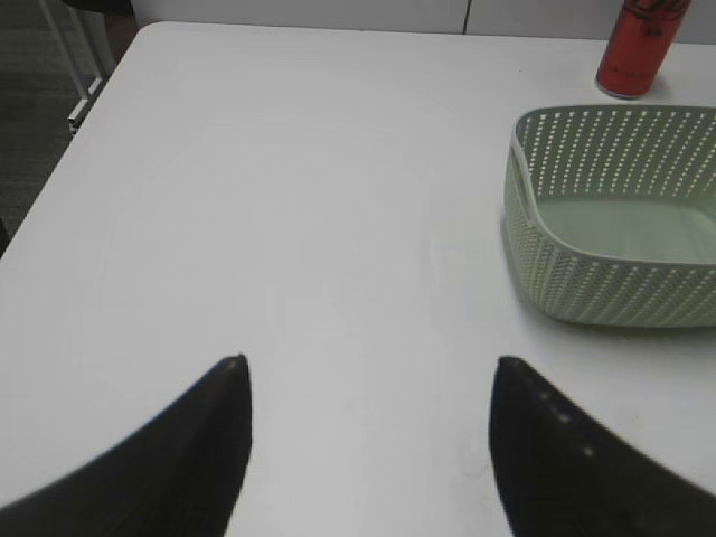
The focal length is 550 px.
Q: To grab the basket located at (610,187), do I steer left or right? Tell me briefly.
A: Looks like right.
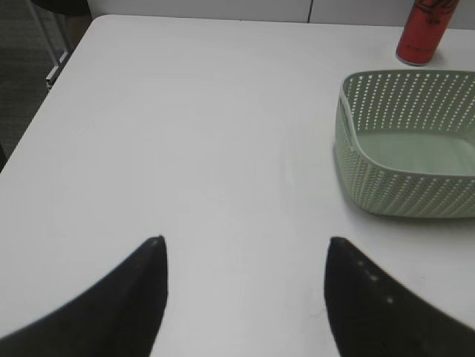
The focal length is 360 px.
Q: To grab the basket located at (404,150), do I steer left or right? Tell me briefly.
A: Looks like right.
